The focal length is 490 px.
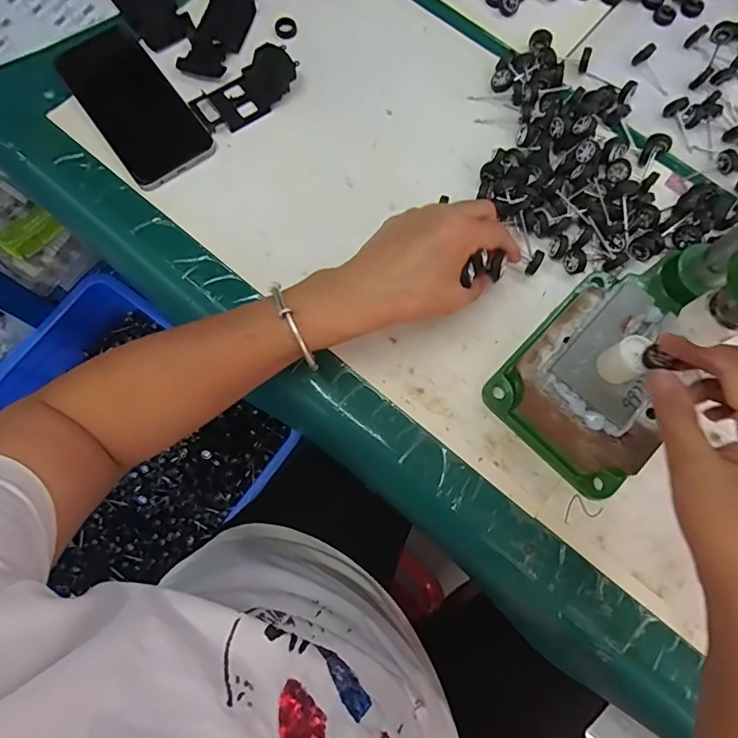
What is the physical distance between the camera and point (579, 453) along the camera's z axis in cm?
34.1

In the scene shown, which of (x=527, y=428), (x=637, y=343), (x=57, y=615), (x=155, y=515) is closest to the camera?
(x=57, y=615)

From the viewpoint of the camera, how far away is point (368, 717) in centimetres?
25.9

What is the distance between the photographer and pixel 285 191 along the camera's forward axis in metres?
0.420

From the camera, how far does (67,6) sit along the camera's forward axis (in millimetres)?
459

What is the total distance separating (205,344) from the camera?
0.323 m

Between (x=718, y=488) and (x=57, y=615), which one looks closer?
(x=57, y=615)

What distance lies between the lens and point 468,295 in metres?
0.350

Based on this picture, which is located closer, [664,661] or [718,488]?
[718,488]

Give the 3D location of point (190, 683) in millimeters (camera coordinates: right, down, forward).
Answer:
(-76, 133, 209)

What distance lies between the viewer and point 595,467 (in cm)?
33.9

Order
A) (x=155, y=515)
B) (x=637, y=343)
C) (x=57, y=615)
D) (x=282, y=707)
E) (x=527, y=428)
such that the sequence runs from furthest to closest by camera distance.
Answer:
(x=155, y=515) > (x=527, y=428) > (x=637, y=343) > (x=282, y=707) > (x=57, y=615)

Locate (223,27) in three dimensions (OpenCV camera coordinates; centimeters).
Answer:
(-13.3, -31.3, 45.2)

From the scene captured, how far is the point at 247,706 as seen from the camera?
21.7 cm

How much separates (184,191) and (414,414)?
10.52 inches

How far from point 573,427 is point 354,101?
0.335 metres

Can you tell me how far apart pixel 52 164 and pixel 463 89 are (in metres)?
0.367

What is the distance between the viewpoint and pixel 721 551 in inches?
9.74

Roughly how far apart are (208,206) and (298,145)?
0.097m

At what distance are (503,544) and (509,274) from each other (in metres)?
0.209

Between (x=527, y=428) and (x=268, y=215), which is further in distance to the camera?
(x=268, y=215)

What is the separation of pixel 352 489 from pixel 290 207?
31.5 cm

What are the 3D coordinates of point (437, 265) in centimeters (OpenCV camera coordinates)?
(4.4, -6.7, 31.9)
